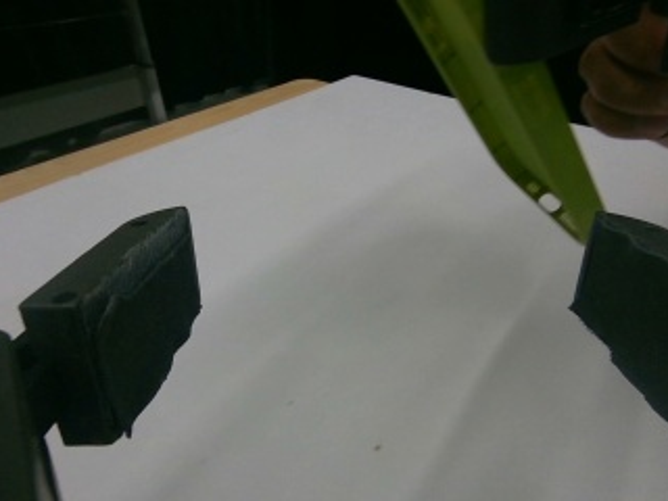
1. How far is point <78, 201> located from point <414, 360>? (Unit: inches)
11.6 inches
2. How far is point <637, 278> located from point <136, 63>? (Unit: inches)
75.4 inches
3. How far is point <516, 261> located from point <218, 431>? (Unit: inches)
8.5 inches
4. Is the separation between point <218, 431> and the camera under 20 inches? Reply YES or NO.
YES
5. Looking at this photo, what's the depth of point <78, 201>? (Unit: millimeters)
369 millimeters
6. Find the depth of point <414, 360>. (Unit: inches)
9.3 inches
